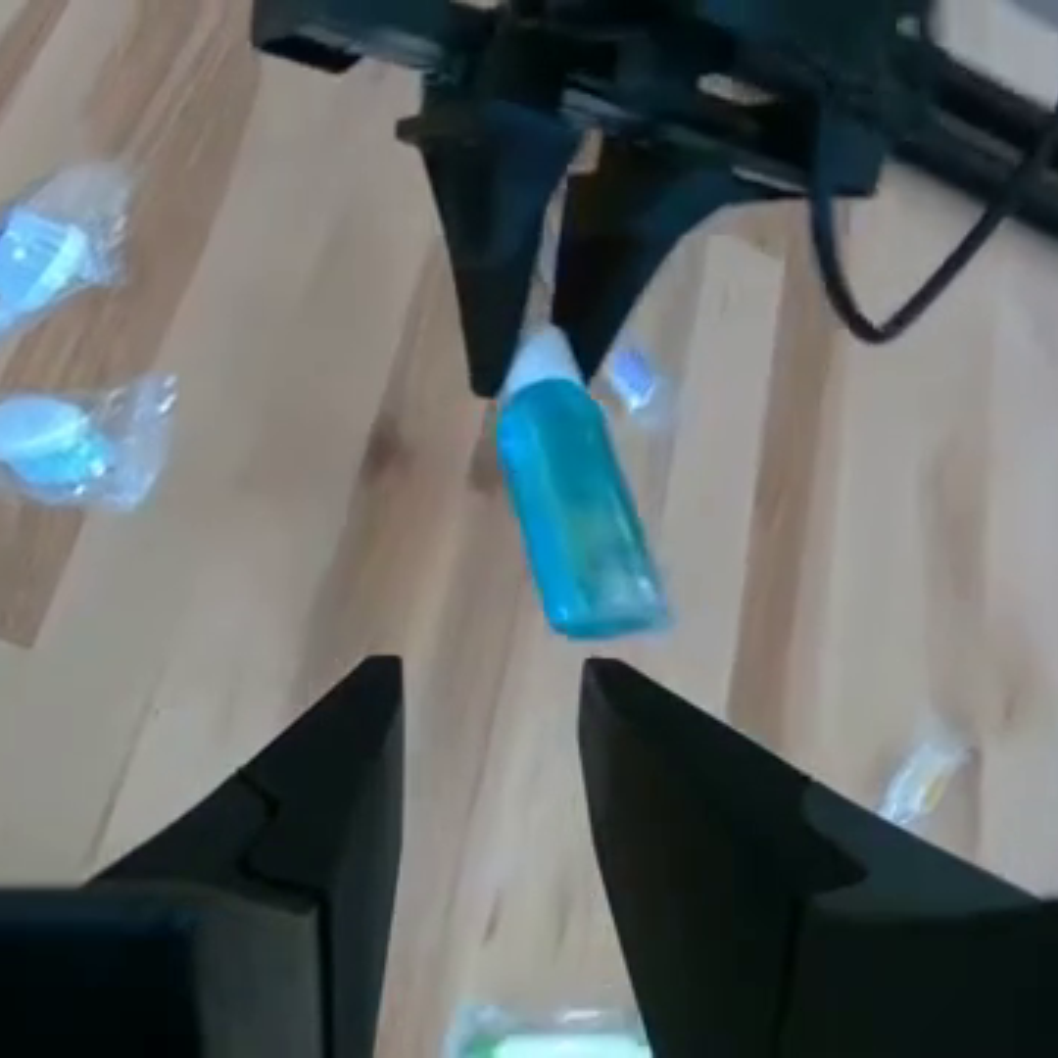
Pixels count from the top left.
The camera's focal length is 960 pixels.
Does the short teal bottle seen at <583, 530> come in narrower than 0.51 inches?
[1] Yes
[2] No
[2]
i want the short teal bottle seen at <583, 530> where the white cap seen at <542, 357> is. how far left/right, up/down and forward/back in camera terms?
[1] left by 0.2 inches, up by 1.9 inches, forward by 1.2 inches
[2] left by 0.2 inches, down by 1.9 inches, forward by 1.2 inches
[1]
